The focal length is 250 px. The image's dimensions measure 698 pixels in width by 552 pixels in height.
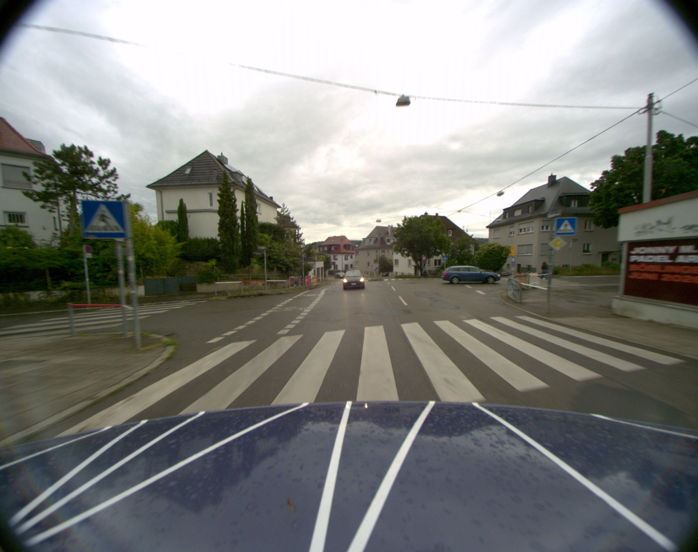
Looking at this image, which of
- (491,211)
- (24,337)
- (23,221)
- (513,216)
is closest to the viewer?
(24,337)

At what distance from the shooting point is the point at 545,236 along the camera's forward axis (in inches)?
1261

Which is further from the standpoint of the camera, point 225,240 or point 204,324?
point 225,240

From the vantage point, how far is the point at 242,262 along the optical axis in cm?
2006

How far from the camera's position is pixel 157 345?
620 cm

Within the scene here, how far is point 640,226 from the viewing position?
295 inches

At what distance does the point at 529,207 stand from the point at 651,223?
34458mm

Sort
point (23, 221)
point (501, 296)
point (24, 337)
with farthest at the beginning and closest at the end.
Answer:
point (23, 221), point (501, 296), point (24, 337)

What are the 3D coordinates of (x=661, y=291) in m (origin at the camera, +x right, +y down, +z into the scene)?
(8.99, 0.36, 7.07)

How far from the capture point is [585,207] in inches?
1245

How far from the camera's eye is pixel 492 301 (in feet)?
38.7

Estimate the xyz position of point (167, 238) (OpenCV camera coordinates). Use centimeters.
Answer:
(-1179, -257, 1581)

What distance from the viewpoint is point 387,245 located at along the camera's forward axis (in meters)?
63.1

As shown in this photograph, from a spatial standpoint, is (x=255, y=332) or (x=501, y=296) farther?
(x=501, y=296)

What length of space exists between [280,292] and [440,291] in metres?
11.1

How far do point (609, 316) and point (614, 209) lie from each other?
27.6 m

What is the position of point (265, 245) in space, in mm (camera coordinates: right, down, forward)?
(-7335, -2842, 21083)

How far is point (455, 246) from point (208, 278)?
120ft

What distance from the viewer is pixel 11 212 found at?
50.8 feet

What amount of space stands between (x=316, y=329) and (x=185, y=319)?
6.09 metres

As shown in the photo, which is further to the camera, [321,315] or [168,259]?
[168,259]

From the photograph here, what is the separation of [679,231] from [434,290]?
10339 millimetres

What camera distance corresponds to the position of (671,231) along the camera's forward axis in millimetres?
6698
